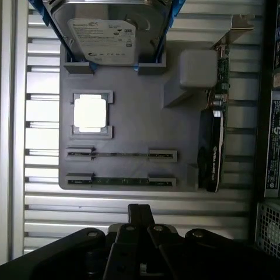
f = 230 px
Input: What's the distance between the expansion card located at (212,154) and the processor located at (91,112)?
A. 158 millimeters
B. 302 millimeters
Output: A
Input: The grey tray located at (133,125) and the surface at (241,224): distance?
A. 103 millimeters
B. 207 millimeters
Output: B
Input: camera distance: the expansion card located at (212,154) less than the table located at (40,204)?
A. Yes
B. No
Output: A
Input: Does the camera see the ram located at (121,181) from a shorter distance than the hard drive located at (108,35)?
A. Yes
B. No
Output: B
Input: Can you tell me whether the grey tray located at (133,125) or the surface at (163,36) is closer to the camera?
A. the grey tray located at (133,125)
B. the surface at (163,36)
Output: B
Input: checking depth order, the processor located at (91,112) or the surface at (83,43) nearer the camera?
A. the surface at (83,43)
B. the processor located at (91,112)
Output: A
